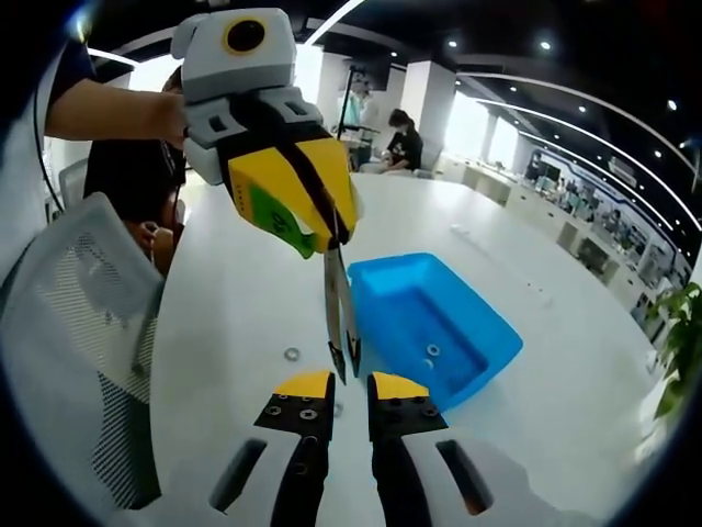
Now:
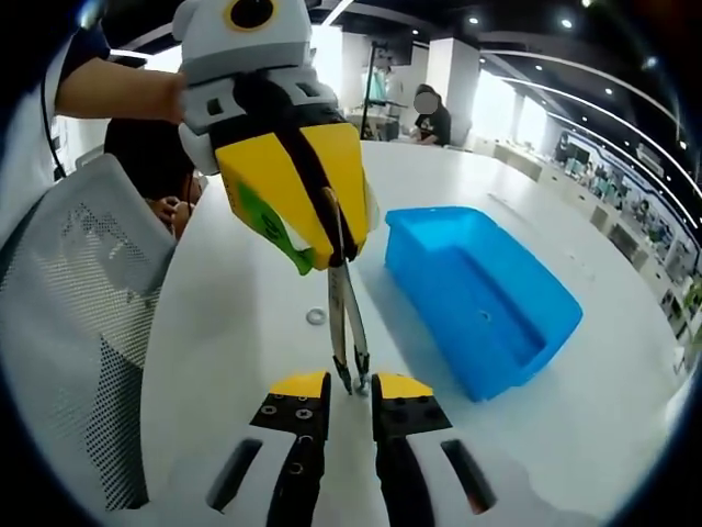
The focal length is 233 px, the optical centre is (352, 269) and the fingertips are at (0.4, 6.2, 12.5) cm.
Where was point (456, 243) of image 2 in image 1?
[413, 283]
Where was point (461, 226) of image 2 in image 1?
[416, 270]
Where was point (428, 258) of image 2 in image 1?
[384, 302]
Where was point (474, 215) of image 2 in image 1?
[428, 260]
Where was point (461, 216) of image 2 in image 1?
[416, 262]
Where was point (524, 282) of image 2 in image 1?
[471, 319]
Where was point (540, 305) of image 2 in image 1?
[484, 337]
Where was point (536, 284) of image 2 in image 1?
[481, 321]
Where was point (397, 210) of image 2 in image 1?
[358, 263]
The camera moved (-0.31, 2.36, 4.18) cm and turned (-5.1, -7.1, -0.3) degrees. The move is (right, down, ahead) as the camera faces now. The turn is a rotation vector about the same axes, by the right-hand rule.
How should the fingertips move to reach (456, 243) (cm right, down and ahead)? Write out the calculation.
In image 1: (413, 283)
Lens distortion: too large to triangulate
Depth by eye ≈ 24.7 cm
Right of the camera ≈ 12.0 cm
Down from the camera ≈ -3.0 cm
Offset = (right, down, depth) - fingertips = (12.0, -3.0, 24.7) - (0.4, 6.2, 12.5) = (11.6, -9.2, 12.2) cm
If I closed now, would that point be between the fingertips? no
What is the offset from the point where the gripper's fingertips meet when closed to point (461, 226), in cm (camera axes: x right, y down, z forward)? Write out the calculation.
In image 1: (416, 270)
Lens distortion: too large to triangulate
Depth by eye ≈ 23.6 cm
Right of the camera ≈ 12.1 cm
Down from the camera ≈ -4.7 cm
Offset = (right, down, depth) - fingertips = (12.1, -4.7, 23.6) - (0.4, 6.2, 12.5) = (11.7, -10.9, 11.1) cm
If I closed now, would that point be between the fingertips? no
